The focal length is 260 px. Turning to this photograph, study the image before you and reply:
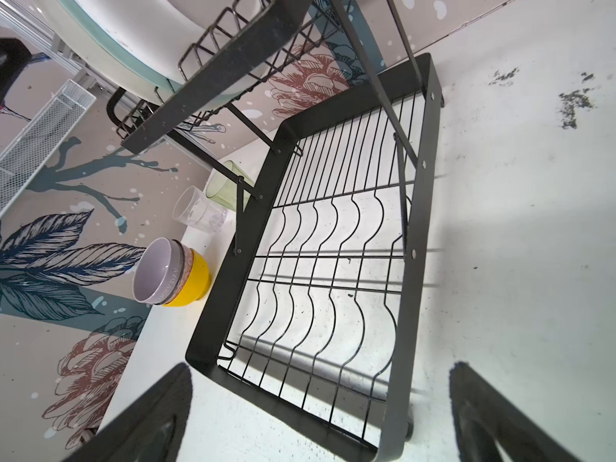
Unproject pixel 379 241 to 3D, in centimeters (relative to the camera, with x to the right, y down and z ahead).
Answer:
(8.5, 1.1, 30.6)

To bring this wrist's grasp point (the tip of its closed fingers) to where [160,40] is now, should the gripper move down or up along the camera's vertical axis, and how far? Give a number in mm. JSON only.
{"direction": "up", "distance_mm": 176}

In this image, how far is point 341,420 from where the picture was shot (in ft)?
0.85

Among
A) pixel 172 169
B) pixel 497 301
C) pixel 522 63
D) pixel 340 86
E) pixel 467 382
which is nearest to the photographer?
pixel 467 382

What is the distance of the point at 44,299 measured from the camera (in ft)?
1.97

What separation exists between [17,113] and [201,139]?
1.266 feet

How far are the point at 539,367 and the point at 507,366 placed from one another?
2.0cm

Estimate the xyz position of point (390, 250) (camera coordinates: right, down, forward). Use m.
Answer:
(0.095, 0.020, 0.294)

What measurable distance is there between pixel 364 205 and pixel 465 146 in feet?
0.45

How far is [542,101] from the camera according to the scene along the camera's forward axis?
266mm

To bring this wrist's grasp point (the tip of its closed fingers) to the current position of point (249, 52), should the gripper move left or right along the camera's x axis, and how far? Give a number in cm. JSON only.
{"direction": "left", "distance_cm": 3.8}

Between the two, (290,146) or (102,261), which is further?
(102,261)

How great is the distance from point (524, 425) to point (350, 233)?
0.915 ft

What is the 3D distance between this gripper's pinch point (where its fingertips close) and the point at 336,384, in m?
0.20

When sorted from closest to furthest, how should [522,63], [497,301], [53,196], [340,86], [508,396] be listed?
[508,396]
[497,301]
[522,63]
[340,86]
[53,196]

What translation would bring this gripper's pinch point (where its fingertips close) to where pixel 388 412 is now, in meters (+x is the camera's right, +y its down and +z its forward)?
(0.056, 0.076, 0.095)

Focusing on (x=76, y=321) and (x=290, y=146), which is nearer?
(x=290, y=146)

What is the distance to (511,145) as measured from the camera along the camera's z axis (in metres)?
0.27

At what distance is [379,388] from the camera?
0.822 feet

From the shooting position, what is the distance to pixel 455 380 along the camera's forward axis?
0.09 meters

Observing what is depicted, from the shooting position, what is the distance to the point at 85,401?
0.63m

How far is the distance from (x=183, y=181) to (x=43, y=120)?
32.5 cm

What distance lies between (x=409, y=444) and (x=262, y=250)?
306mm

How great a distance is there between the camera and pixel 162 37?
188 millimetres

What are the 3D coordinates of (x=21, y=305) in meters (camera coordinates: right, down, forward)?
(-0.595, 0.144, 0.574)

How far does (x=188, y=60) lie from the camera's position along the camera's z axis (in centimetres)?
20.2

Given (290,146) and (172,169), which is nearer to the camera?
(290,146)
